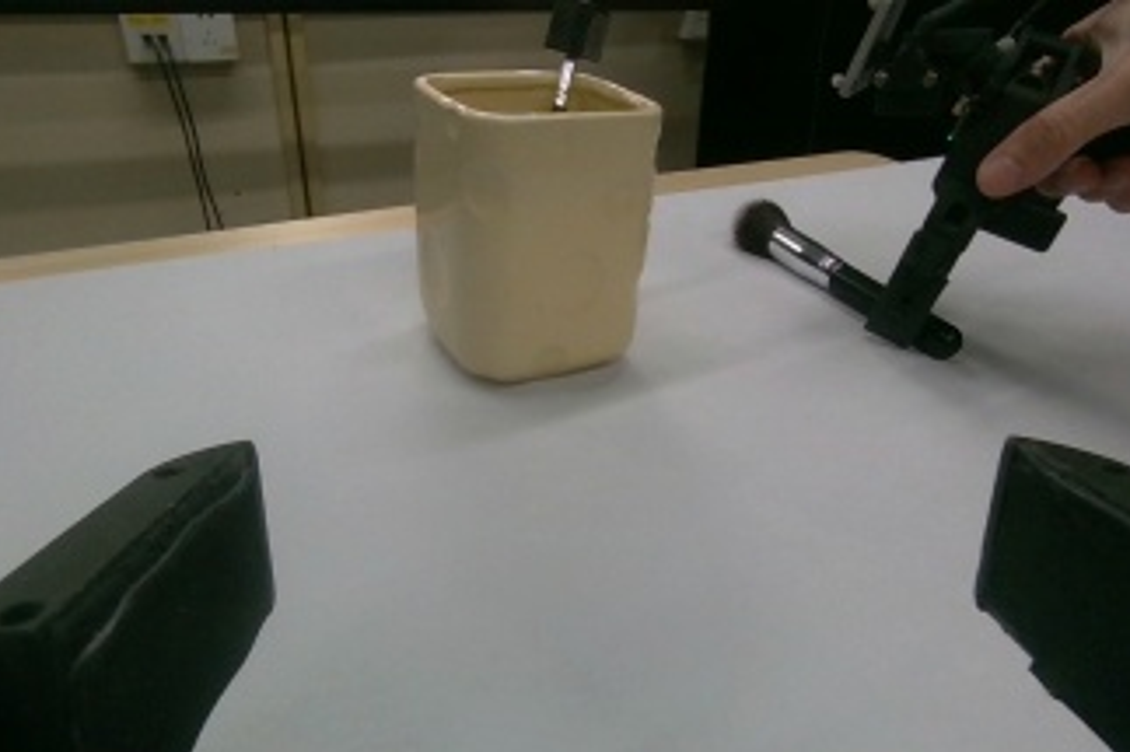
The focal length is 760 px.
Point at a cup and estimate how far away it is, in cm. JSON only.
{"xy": [533, 222], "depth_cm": 27.4}
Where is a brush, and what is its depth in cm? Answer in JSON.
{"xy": [820, 271], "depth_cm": 40.9}
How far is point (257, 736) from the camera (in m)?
0.182
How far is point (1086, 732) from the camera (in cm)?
19.6
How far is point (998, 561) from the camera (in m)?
0.088
